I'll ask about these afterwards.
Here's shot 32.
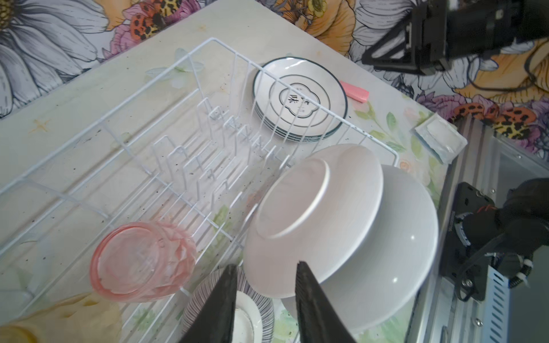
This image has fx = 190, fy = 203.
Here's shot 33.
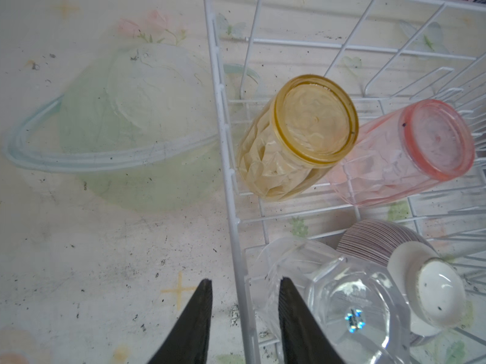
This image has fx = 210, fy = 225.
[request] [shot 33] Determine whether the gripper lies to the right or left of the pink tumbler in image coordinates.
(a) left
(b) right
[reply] a
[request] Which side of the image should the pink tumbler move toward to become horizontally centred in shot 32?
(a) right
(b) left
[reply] a
